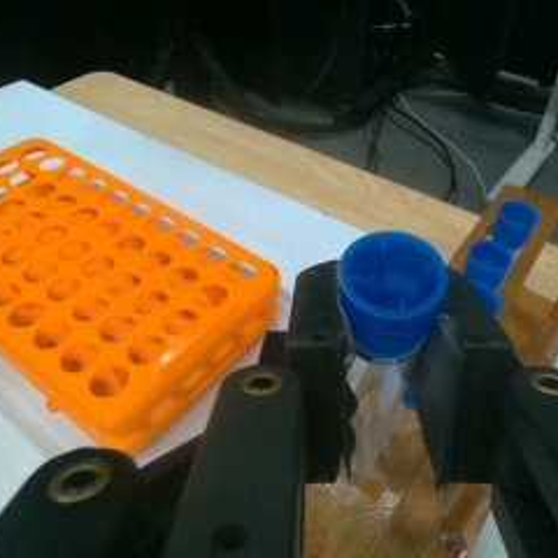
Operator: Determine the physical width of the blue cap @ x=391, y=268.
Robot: 1.4 centimetres.
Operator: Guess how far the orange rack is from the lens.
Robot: 26.8 centimetres.
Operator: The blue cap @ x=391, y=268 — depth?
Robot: 7.7 centimetres.
